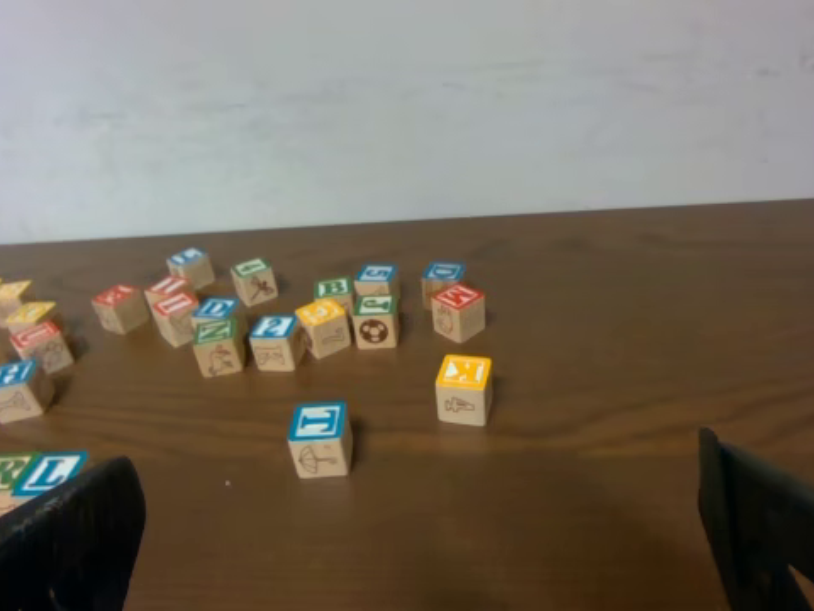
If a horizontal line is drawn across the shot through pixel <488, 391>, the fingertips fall below it.
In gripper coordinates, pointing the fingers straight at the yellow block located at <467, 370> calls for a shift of 33 mm right and 106 mm down.
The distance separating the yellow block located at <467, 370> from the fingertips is 244 mm.
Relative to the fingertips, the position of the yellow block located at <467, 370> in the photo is higher.
